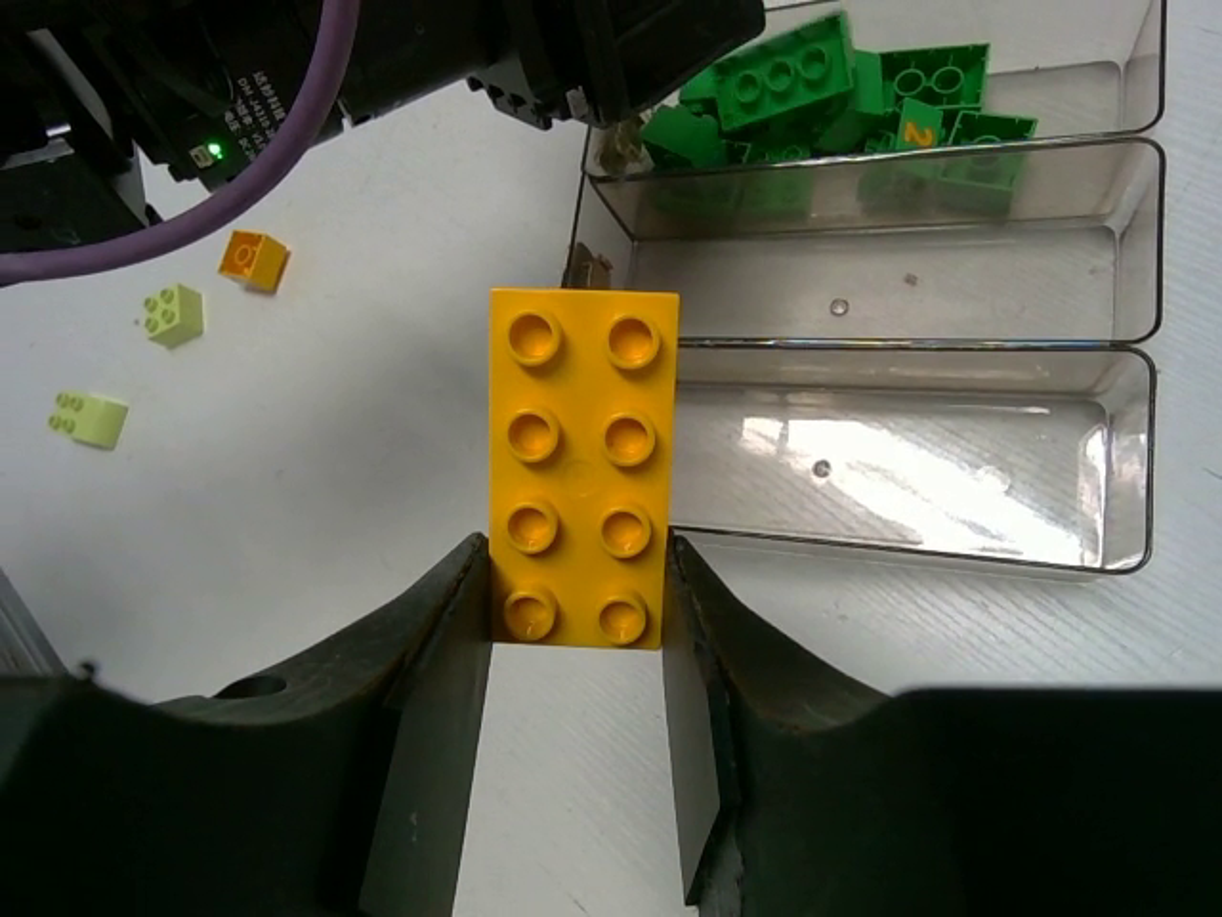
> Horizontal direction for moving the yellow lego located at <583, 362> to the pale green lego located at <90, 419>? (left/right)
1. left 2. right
1
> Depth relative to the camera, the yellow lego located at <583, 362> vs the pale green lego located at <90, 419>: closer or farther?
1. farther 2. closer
2
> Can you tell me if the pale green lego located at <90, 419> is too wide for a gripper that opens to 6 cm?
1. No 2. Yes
1
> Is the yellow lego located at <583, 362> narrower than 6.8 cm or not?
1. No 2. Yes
2
